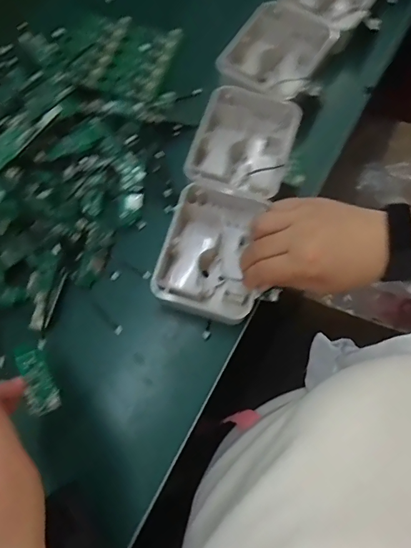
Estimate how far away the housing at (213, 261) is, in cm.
42.6
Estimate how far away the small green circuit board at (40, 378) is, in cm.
35.5
